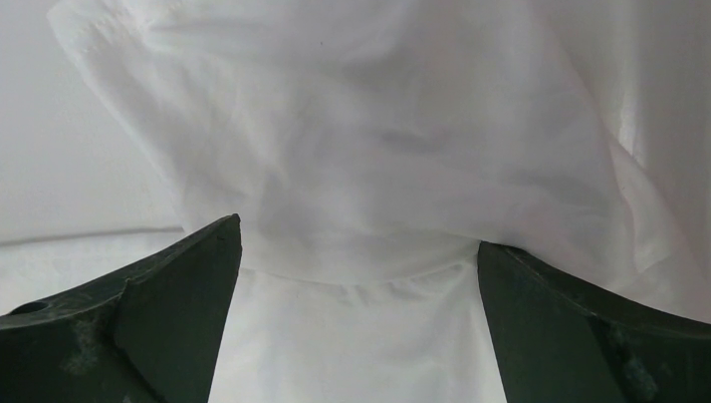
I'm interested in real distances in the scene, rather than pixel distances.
Next, the distance between the spot at column 481, row 78 and the spot at column 88, row 375.
Answer:
12.4 cm
Estimate depth: the spot at column 88, row 375.
Answer:
7.0 cm
Figure out whether the spot at column 78, row 151 or the spot at column 481, row 78 is nearer the camera.
Answer:
the spot at column 481, row 78
Identify whichever of the spot at column 438, row 74 and the spot at column 445, row 274 lies farther from the camera.
Answer:
the spot at column 445, row 274
Out of the spot at column 390, row 189 and the spot at column 87, row 173, which is closer in?
Answer:
the spot at column 390, row 189
Give me the direct distance from the spot at column 78, row 151 to the spot at column 390, row 189.
Answer:
16.5 cm
how far apart the spot at column 87, row 173 and the spot at column 438, row 74
Answer:
18.2 cm
